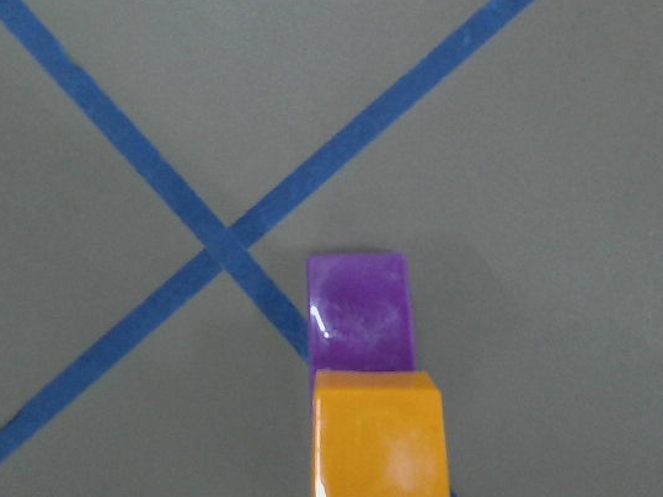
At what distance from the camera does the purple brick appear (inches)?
6.8
